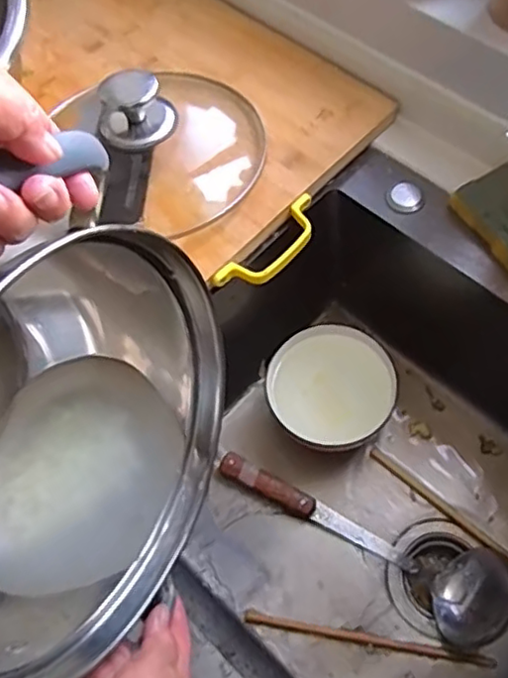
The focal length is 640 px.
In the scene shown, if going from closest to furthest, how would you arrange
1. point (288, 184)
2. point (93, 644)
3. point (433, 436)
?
point (93, 644) < point (288, 184) < point (433, 436)

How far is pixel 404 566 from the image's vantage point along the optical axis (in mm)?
645

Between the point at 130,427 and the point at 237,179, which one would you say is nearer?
the point at 130,427

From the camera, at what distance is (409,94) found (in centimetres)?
61.3

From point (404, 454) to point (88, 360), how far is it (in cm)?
37.5

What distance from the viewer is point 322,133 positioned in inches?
24.36

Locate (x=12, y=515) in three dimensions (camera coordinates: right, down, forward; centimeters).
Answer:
(-16.3, 12.0, 44.8)

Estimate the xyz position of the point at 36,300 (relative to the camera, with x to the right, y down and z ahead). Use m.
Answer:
(-0.125, -0.022, 0.374)

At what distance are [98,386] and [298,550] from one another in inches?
11.94

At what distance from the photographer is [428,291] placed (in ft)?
2.524

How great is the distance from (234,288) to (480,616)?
38.9 cm

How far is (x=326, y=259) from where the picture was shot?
0.680 m

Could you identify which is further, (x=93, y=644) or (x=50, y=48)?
(x=50, y=48)

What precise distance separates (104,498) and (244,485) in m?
0.257

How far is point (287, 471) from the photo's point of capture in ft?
2.321

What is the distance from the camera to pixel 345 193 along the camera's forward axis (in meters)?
0.631

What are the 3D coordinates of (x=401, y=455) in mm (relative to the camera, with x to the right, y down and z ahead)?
(163, 128, 700)

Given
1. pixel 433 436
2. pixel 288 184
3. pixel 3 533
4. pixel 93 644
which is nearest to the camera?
pixel 93 644

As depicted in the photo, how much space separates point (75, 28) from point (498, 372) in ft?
2.083

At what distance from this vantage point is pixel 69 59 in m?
0.700

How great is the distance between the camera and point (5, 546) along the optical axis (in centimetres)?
43.5

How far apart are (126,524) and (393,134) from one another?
1.510 feet
